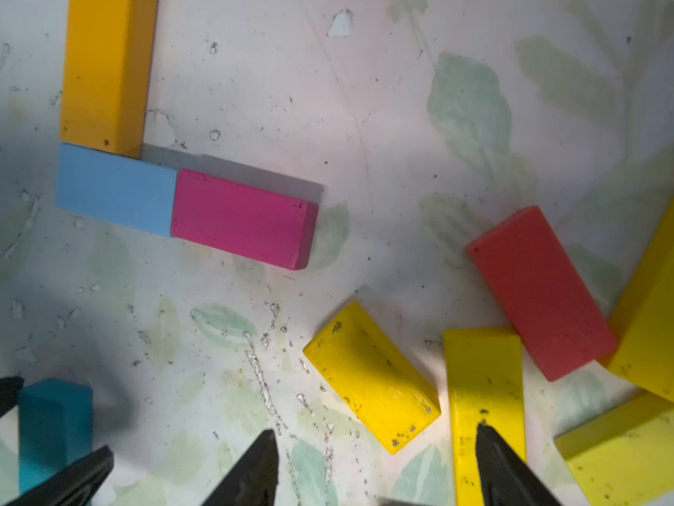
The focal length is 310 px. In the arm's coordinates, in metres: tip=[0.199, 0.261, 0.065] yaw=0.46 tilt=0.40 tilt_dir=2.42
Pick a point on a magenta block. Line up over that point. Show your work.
Magenta block: pixel (243, 217)
Where the gripper would land: (383, 375)
Offset right in the image ≈ -0.061 m
Offset up in the image ≈ 0.063 m
Image right, in the arm's axes = (cos(yaw), sin(yaw)) = (cos(0.46), sin(0.46)) = (0.896, 0.444)
Image up, in the arm's axes = (-sin(yaw), cos(yaw)) = (-0.444, 0.896)
Move = offset right * image right + offset up * image up = -0.061 * (0.896, 0.444) + 0.063 * (-0.444, 0.896) = (-0.083, 0.029) m
New position = tip + move = (0.199, 0.261) + (-0.083, 0.029) = (0.116, 0.290) m
Length of the move = sqrt((-0.083)^2 + 0.029^2) = 0.088 m
Lined up before the move (within 0.02 m)? 0.088 >= 0.02, so no
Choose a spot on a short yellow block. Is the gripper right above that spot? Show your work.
Short yellow block: pixel (370, 376)
Where the gripper would land: (383, 375)
Offset right in the image ≈ -0.006 m
Offset up in the image ≈ 0.000 m
Image right, in the arm's axes = (cos(yaw), sin(yaw)) = (cos(0.46), sin(0.46)) = (0.896, 0.444)
Image up, in the arm's axes = (-sin(yaw), cos(yaw)) = (-0.444, 0.896)
Move = offset right * image right + offset up * image up = -0.006 * (0.896, 0.444) + 0.000 * (-0.444, 0.896) = (-0.005, -0.003) m
New position = tip + move = (0.199, 0.261) + (-0.005, -0.003) = (0.194, 0.258) m
Length of the move = sqrt((-0.005)^2 + (-0.003)^2) = 0.006 m
Lined up (within 0.02 m)? 0.006 < 0.02, so yes
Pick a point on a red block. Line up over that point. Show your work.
Red block: pixel (541, 292)
Where the gripper would land: (383, 375)
Offset right in the image ≈ 0.062 m
Offset up in the image ≈ 0.036 m
Image right, in the arm's axes = (cos(yaw), sin(yaw)) = (cos(0.46), sin(0.46)) = (0.896, 0.444)
Image up, in the arm's axes = (-sin(yaw), cos(yaw)) = (-0.444, 0.896)
Move = offset right * image right + offset up * image up = 0.062 * (0.896, 0.444) + 0.036 * (-0.444, 0.896) = (0.040, 0.060) m
New position = tip + move = (0.199, 0.261) + (0.040, 0.060) = (0.239, 0.321) m
Length of the move = sqrt(0.040^2 + 0.060^2) = 0.072 m
Lined up before the move (within 0.02 m)? 0.072 >= 0.02, so no
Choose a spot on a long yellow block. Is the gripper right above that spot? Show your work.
Long yellow block: pixel (484, 378)
Where the gripper would land: (383, 375)
Offset right in the image ≈ 0.042 m
Offset up in the image ≈ 0.001 m
Image right, in the arm's axes = (cos(yaw), sin(yaw)) = (cos(0.46), sin(0.46)) = (0.896, 0.444)
Image up, in the arm's axes = (-sin(yaw), cos(yaw)) = (-0.444, 0.896)
Move = offset right * image right + offset up * image up = 0.042 * (0.896, 0.444) + 0.001 * (-0.444, 0.896) = (0.037, 0.020) m
New position = tip + move = (0.199, 0.261) + (0.037, 0.020) = (0.236, 0.281) m
Length of the move = sqrt(0.037^2 + 0.020^2) = 0.042 m
Lined up (within 0.02 m)? 0.042 >= 0.02, so no
